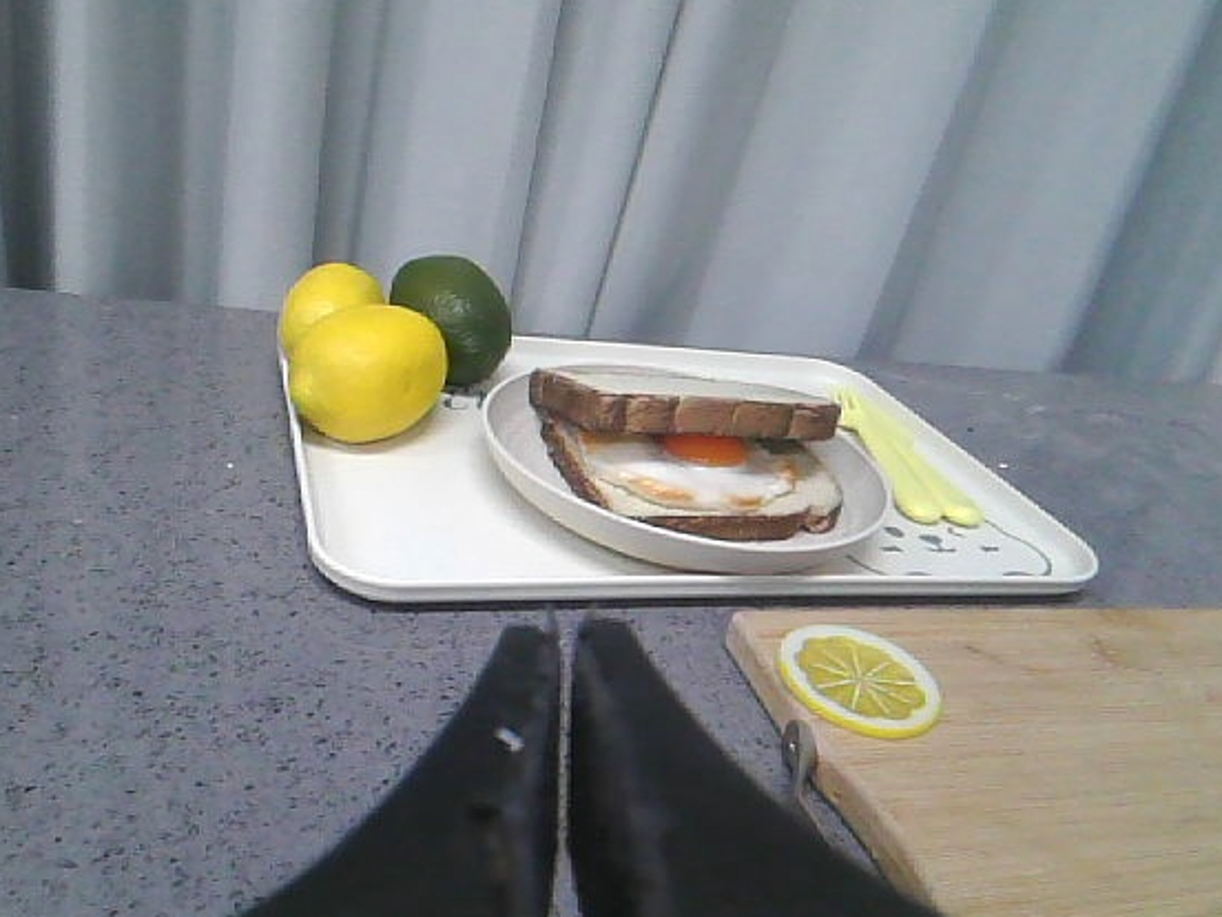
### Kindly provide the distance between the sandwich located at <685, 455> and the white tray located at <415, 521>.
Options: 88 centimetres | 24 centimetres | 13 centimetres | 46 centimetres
13 centimetres

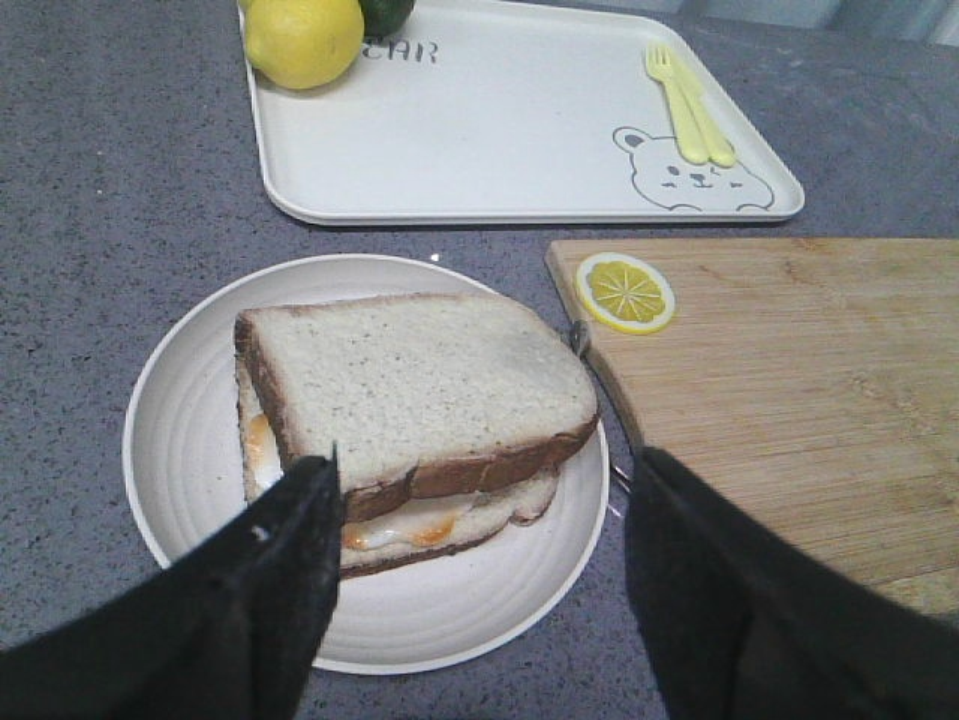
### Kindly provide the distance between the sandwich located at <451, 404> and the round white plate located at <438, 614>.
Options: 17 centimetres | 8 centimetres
8 centimetres

